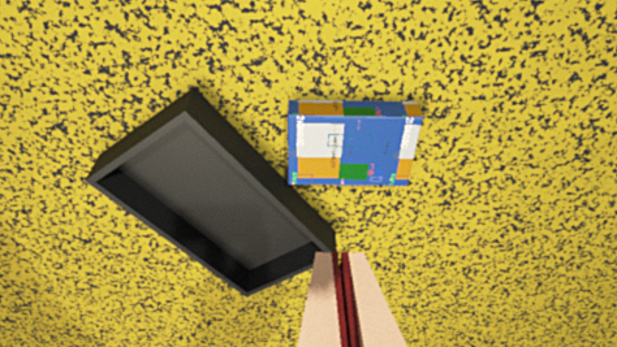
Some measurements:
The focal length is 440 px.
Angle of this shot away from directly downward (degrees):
40
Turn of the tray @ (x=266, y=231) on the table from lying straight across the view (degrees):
55
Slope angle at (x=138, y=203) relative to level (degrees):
89
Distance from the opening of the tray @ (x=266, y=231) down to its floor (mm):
27
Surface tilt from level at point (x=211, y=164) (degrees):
0
